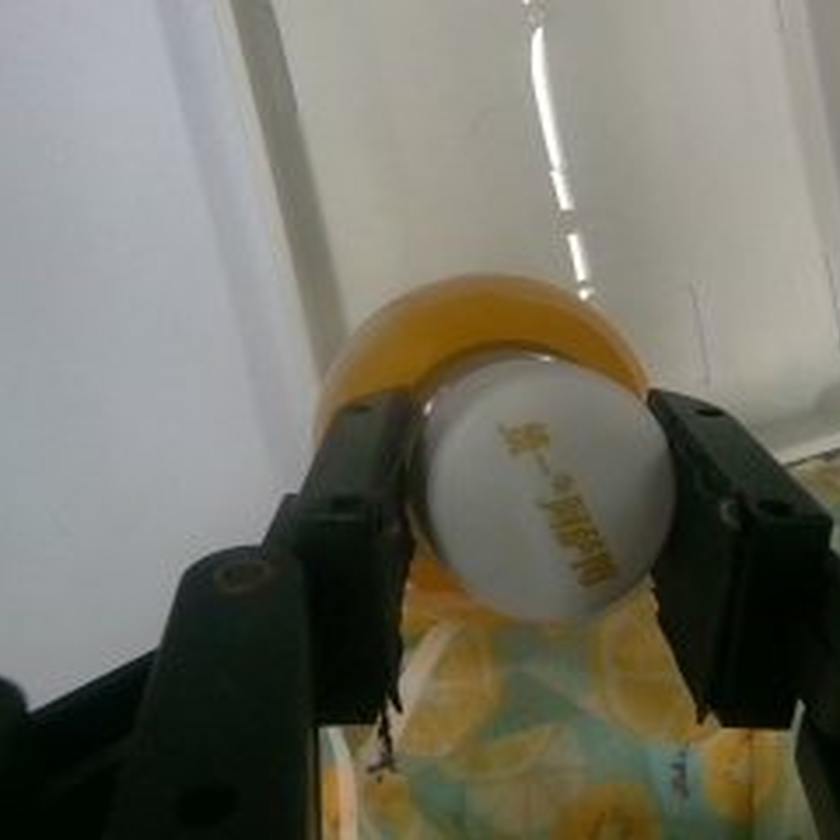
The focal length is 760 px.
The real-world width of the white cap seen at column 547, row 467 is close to 3.0 cm.
